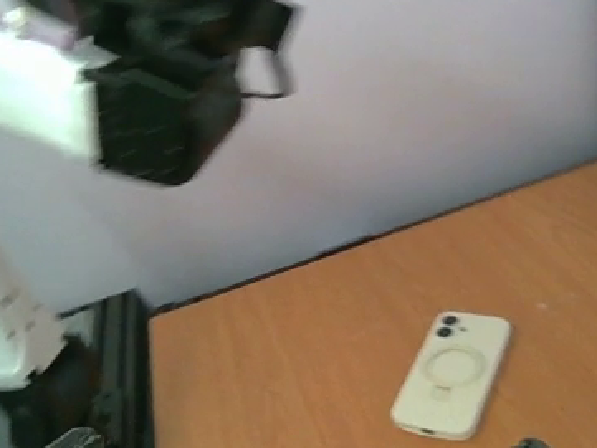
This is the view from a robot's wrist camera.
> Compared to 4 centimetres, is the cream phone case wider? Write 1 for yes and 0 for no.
1
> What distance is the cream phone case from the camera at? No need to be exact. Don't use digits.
Fifty-eight centimetres.
